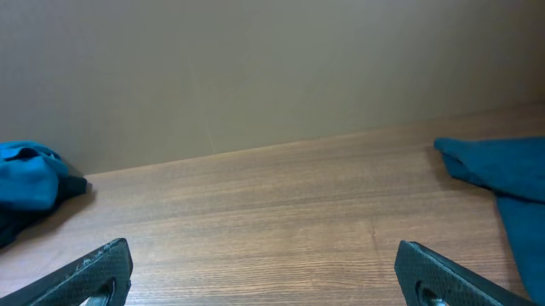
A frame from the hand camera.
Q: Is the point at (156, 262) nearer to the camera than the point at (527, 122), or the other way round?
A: The nearer one is the point at (156, 262).
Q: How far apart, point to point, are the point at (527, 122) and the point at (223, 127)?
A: Around 57.7 cm.
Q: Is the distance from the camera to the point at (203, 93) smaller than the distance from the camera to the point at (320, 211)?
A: no
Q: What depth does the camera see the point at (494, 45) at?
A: It's 50.0 cm away.
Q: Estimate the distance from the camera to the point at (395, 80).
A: About 54.7 cm.
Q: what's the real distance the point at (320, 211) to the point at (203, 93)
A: It comes to 35.7 cm.
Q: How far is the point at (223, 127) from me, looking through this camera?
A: The camera is 62.3 cm from the point at (223, 127).
